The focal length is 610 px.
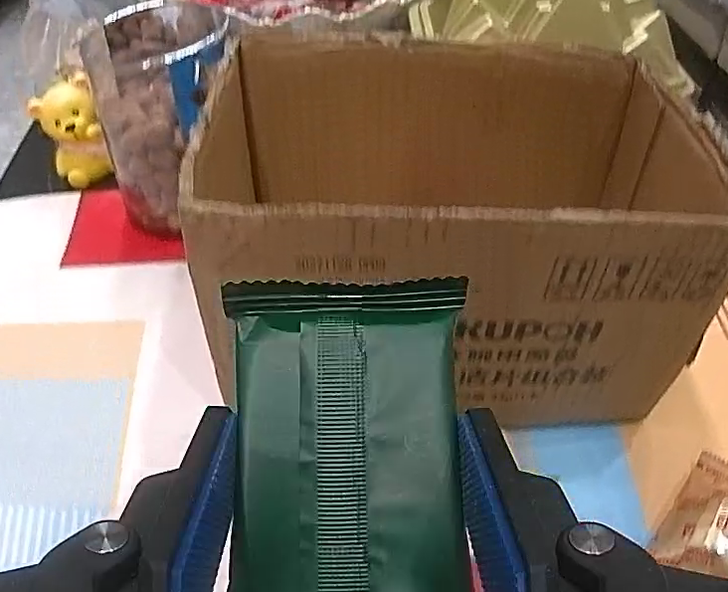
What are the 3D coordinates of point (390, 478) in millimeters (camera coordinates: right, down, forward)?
(5, 34, 112)

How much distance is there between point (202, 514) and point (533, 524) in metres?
0.050

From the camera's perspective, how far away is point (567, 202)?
373mm

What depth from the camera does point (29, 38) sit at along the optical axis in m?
0.422

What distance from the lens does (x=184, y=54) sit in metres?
0.311

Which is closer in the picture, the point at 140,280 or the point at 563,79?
the point at 563,79

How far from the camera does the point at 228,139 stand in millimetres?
283

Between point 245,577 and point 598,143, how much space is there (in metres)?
0.318

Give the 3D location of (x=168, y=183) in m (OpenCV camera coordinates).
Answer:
(-0.125, -0.071, 0.374)

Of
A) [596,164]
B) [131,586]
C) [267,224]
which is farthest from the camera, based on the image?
[596,164]

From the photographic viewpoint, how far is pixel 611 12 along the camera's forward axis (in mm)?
356

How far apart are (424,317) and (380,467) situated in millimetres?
33

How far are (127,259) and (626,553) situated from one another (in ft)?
1.246

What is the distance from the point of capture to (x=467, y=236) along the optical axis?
0.674 ft

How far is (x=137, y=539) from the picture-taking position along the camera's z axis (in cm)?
7.7

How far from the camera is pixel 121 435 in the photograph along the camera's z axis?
309 millimetres

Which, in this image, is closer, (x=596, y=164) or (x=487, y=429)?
(x=487, y=429)

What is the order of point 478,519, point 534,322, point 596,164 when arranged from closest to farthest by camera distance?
point 478,519 < point 534,322 < point 596,164

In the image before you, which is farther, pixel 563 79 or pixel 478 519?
pixel 563 79

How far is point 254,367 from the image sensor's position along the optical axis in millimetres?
121

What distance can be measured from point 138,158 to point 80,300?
0.100 m

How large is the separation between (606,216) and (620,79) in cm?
15.2

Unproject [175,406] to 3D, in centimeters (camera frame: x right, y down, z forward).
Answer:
(-10.3, 6.1, 32.2)
